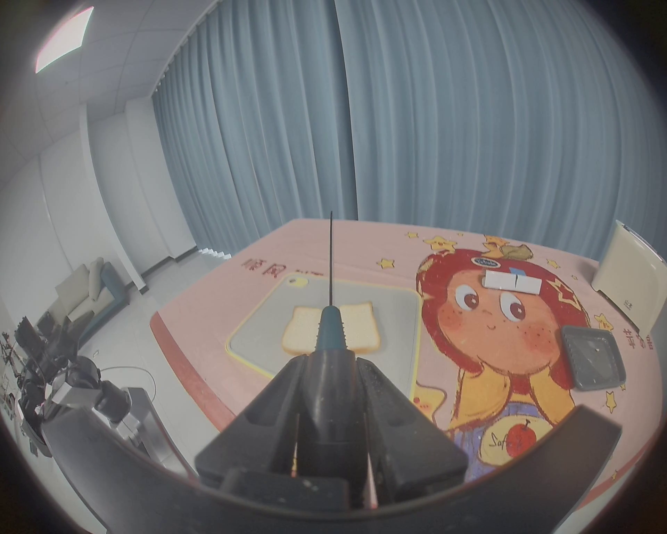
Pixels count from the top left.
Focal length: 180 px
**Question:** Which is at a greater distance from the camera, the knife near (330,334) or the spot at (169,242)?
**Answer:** spot at (169,242)

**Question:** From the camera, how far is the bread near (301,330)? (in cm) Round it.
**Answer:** 23

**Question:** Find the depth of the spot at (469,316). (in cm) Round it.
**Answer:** 22

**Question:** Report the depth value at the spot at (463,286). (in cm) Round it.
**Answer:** 27

